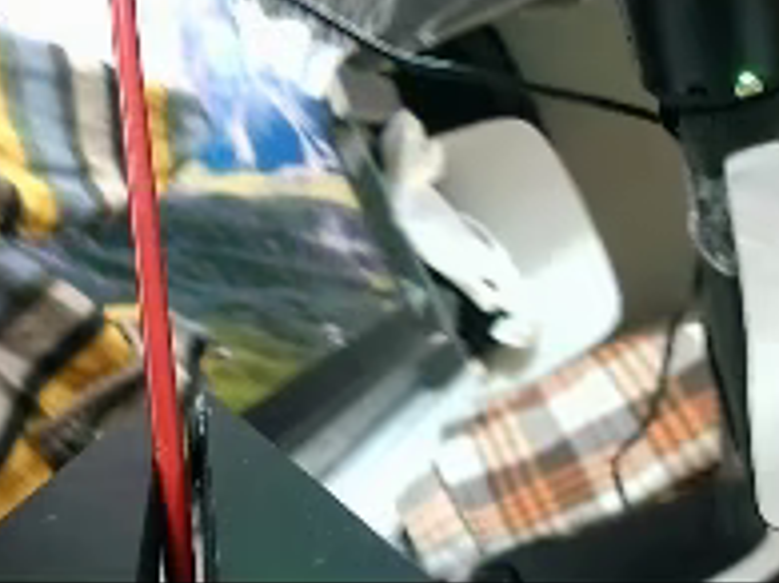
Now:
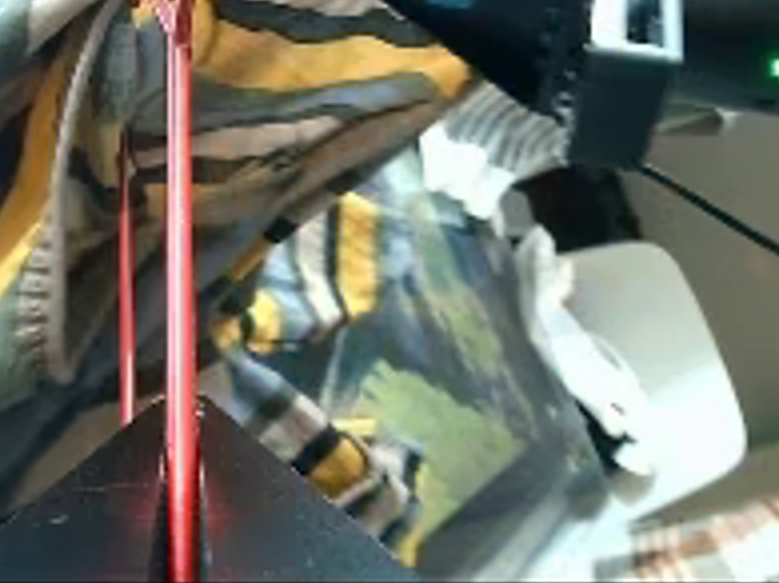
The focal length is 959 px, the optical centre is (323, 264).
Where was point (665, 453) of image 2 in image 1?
[544, 325]
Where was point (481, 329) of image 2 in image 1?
[317, 211]
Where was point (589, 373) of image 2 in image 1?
[458, 252]
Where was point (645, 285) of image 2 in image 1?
[514, 162]
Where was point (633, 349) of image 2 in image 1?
[505, 226]
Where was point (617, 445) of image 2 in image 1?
[492, 320]
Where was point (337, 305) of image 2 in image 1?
[125, 187]
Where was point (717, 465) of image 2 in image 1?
[590, 332]
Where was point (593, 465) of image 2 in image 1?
[449, 340]
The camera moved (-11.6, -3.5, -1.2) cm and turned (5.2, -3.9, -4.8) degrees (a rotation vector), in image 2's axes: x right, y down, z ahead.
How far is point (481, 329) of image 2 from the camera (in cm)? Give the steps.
In image 1: (317, 211)
Lens distortion: small
With the camera's turn undone = (317, 211) rotated by (-5.2, 3.9, 4.8) degrees = (383, 300)
Parallax in x = 383 - 481 = -98 px
Pixels from centre = 383 - 323 = 60 px
Depth = (focal length * move right - pixels from centre * move ahead) / parallax = (959 * (-11.6) - 60 * (-1.2)) / (-98) = (-11124.4 - (-72)) / (-98) = -11052.4 / (-98) = 112.8 cm
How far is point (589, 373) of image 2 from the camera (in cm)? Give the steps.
In image 1: (458, 252)
Lens distortion: small
With the camera's turn undone = (458, 252) rotated by (-5.2, 3.9, 4.8) degrees = (523, 354)
Parallax in x = 523 - 589 = -66 px
Pixels from centre = 523 - 323 = 200 px
Depth = (focal length * move right - pixels from centre * move ahead) / parallax = (959 * (-11.6) - 200 * (-1.2)) / (-66) = (-11124.4 - (-240)) / (-66) = -10884.4 / (-66) = 164.9 cm
